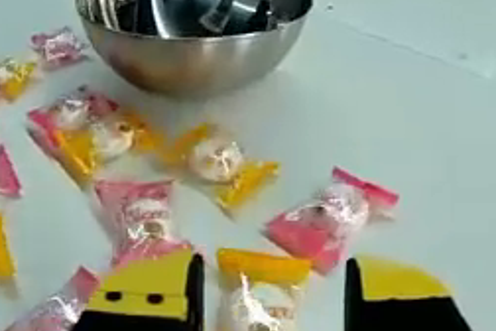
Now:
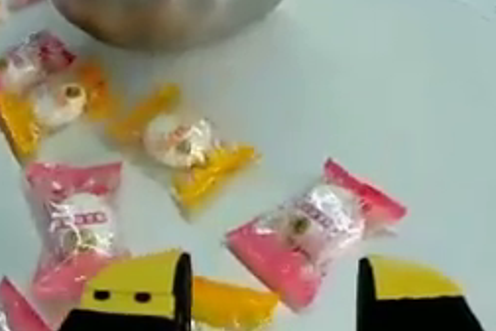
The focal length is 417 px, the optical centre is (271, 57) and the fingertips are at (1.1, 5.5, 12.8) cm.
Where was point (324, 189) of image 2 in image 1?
[334, 187]
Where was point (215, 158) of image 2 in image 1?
[248, 172]
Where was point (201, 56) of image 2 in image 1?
[222, 102]
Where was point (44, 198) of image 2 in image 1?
[112, 203]
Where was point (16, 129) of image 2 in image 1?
[77, 156]
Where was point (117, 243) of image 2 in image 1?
[176, 236]
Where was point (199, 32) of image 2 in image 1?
[222, 79]
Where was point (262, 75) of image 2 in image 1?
[273, 115]
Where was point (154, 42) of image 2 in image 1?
[186, 88]
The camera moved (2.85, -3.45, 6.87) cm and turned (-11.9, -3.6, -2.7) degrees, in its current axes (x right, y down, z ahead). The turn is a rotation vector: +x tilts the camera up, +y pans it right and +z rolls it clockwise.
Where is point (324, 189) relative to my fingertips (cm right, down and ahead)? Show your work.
Match in image 1: (334, 187)
Lens distortion: small
Without the rotation = (334, 187) rotated by (11.9, 3.6, 2.7) degrees = (354, 101)
Disparity in y = 101 − 189 = -88 px
Pixels from centre = 101 − 57 = 44 px
Depth = (focal length × move down − pixels from centre × move ahead) / disparity = (417 × (-3.45) − 44 × 6.87) / (-88) = (-1438.65 − 302.28) / (-88) = -1740.93 / (-88) = 19.8 cm
Right of the camera ≈ 2.6 cm
Down from the camera ≈ 6.5 cm
From the fingertips = (right, down, depth) − fingertips = (2.6, 6.5, 19.8) − (1.1, 5.5, 12.8) = (1.5, 1.0, 7.0) cm
If I closed now, would that point be between the fingertips? no
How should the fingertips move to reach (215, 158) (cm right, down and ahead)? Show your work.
Match in image 1: (248, 172)
Lens distortion: small
Without the rotation = (248, 172) rotated by (11.9, 3.6, 2.7) degrees = (271, 82)
Disparity in y = 82 − 158 = -76 px
Pixels from centre = 82 − 57 = 25 px
Depth = (focal length × move down − pixels from centre × move ahead) / disparity = (417 × (-3.45) − 25 × 6.87) / (-76) = (-1438.65 − 171.75) / (-76) = -1610.4 / (-76) = 21.2 cm
Right of the camera ≈ -2.9 cm
Down from the camera ≈ 5.3 cm
From the fingertips = (right, down, depth) − fingertips = (-2.9, 5.3, 21.2) − (1.1, 5.5, 12.8) = (-4.0, -0.2, 8.4) cm
If I closed now, would that point be between the fingertips? no
